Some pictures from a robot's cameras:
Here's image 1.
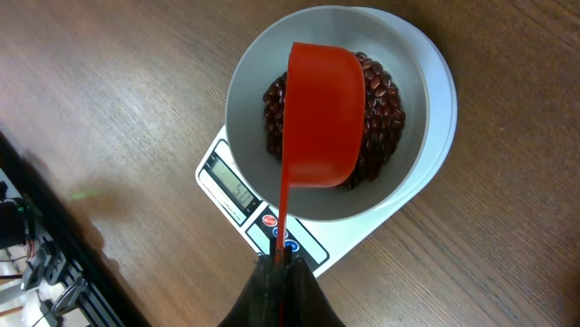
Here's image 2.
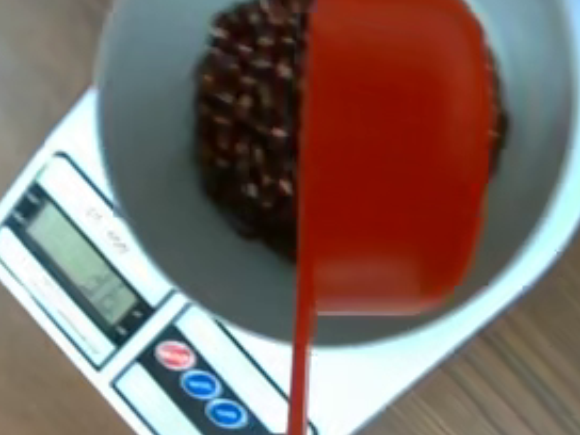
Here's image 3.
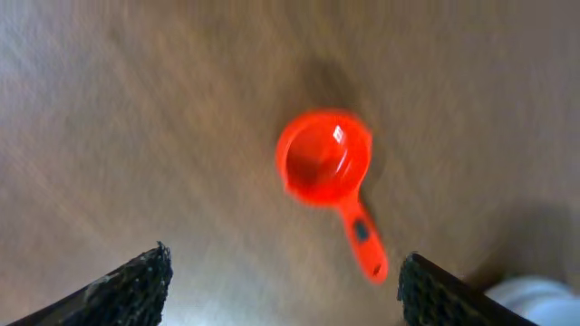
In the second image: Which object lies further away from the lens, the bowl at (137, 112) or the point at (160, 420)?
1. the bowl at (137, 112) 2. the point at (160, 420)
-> 2
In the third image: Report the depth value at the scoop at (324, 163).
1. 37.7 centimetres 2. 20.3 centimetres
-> 2
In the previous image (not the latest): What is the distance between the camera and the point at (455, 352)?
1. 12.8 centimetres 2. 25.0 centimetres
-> 2
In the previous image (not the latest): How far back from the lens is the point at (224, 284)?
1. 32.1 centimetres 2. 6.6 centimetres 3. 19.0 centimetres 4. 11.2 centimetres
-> 3
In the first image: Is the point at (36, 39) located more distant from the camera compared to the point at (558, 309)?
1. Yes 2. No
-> 1
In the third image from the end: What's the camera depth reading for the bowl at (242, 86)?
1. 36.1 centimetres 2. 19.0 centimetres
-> 2
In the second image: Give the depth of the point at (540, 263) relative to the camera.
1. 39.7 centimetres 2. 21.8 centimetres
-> 2
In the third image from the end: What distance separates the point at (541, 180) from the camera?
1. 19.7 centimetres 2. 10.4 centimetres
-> 1
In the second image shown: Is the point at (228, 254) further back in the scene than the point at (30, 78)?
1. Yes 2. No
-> 2
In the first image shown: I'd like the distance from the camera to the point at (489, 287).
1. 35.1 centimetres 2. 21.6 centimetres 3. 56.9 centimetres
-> 2
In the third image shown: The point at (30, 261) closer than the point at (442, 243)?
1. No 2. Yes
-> 2
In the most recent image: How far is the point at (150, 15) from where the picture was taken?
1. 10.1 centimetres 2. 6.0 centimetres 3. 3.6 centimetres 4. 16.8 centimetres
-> 4
